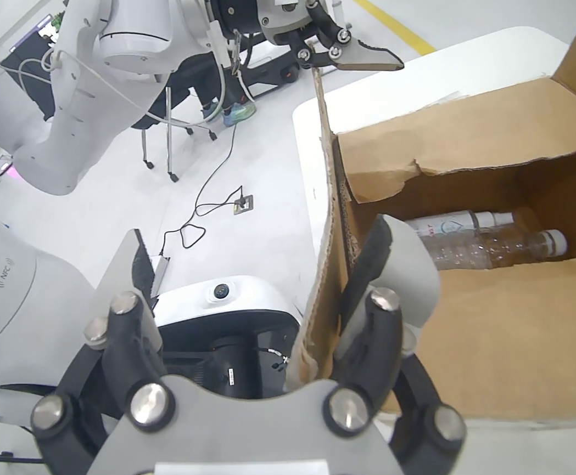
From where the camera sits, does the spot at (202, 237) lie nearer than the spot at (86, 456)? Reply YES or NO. NO
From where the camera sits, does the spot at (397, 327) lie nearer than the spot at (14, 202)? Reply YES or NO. YES
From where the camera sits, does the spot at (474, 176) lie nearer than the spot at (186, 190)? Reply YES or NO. YES
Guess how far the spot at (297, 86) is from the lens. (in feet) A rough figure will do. 7 feet
